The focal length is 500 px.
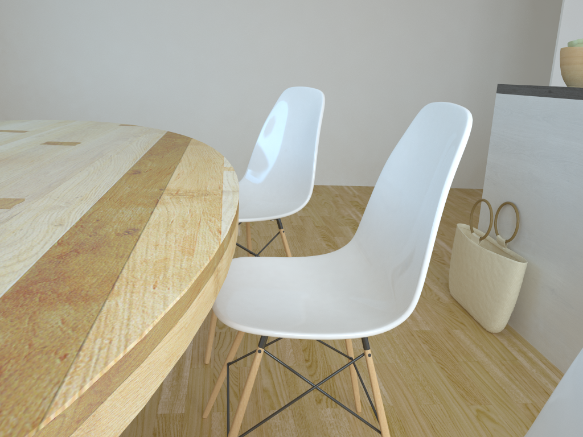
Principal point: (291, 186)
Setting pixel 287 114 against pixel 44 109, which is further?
pixel 44 109

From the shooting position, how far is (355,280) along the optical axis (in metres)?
1.22

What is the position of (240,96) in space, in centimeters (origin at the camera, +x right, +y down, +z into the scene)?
(-43, -76, 424)

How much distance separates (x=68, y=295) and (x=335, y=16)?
4.05 m

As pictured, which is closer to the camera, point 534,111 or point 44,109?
point 534,111

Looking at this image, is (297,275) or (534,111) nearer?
(297,275)

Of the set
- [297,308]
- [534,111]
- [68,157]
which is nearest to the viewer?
[297,308]

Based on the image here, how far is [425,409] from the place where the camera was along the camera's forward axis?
148 centimetres

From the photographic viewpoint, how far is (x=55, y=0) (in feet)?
12.8

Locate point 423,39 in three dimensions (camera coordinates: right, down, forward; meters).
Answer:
(1.13, -1.26, 4.32)

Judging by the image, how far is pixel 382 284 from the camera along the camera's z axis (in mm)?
1137

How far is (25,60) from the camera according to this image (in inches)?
156

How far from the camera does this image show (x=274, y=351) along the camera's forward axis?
1750mm

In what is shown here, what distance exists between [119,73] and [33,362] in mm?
4036

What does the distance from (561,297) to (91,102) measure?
364 centimetres

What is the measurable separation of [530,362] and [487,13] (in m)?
3.43

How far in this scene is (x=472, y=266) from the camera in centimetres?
205

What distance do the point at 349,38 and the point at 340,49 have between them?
113 millimetres

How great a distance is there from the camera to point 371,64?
4309 millimetres

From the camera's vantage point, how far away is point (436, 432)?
4.56 feet

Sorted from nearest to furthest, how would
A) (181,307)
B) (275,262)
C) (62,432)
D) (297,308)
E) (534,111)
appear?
(62,432) → (181,307) → (297,308) → (275,262) → (534,111)

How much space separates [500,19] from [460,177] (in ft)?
4.66

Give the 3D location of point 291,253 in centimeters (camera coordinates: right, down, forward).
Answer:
(0, 36, 273)
